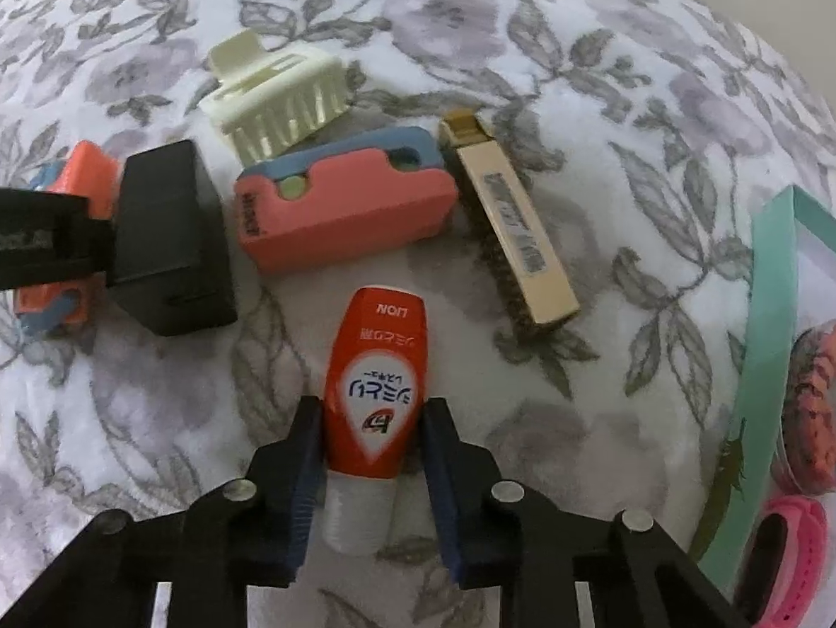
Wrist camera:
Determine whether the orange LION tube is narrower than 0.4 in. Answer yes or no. no
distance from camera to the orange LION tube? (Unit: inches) 4.4 in
